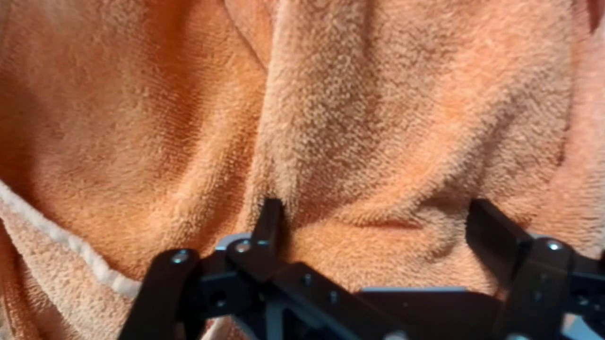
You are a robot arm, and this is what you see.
i need the depth for the point at (x=31, y=326)
Measure in m.
Answer: 0.169 meters.
What depth would a depth sensor at the camera report for the towel at (x=341, y=108) (m)?
Answer: 0.143 meters.
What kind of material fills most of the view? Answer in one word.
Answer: Fabric
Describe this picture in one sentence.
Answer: A close-up view shows a rumpled orange towel with a pale edge strip, with black gripper parts in front of it at the bottom.
How far into the scene is the point at (x=76, y=33), counting from the camera (m)?
Answer: 0.150 meters.
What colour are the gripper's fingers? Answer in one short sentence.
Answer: The gripper's fingers are black.
